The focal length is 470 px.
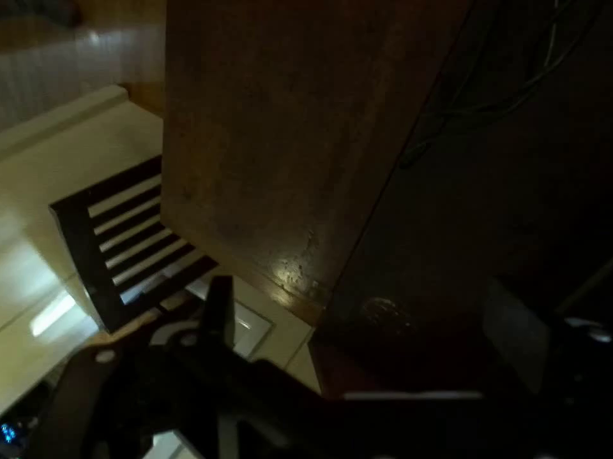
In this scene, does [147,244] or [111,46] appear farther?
[111,46]

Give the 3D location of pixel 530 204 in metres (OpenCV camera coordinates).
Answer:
(0.214, -0.024, 0.465)

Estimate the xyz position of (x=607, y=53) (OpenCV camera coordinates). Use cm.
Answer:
(22.7, -13.4, 37.2)

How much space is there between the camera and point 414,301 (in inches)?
23.89

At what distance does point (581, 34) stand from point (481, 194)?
6.43 inches

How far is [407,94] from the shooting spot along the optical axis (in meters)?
0.462

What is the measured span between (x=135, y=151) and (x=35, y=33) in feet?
2.460

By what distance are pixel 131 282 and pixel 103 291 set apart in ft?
0.197

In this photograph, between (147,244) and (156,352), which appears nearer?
(156,352)

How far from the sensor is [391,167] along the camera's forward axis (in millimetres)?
516

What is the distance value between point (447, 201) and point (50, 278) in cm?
109.4

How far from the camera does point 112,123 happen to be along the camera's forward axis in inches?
64.62

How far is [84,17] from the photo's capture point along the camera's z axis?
5.349 feet

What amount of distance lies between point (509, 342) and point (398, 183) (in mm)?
384

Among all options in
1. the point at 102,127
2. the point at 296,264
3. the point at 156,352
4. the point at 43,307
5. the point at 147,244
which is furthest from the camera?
the point at 102,127

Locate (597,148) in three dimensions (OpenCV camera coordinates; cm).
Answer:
(24.3, -6.8, 41.2)

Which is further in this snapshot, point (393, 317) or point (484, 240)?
point (393, 317)

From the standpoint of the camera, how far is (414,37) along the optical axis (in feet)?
1.413

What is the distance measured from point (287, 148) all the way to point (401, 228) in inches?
6.56

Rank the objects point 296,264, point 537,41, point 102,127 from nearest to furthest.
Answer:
point 537,41 → point 296,264 → point 102,127

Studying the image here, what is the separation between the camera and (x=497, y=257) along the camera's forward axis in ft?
1.692

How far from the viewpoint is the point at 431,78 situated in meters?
0.444

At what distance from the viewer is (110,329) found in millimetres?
1042
